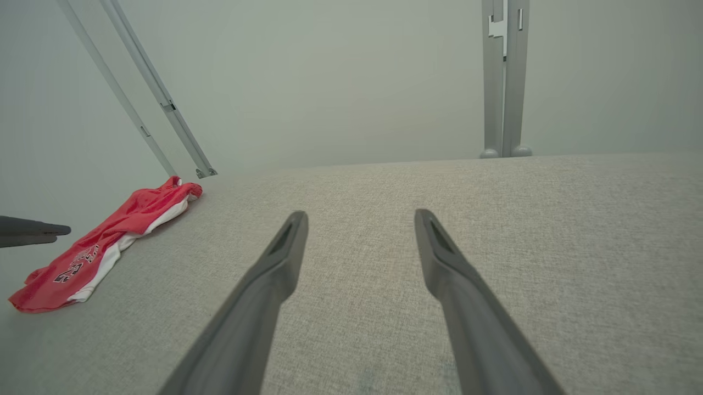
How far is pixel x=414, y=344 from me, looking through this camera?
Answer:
164 millimetres
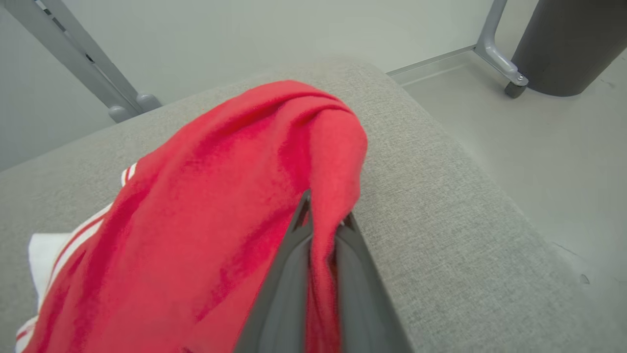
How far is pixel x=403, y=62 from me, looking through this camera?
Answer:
725 millimetres
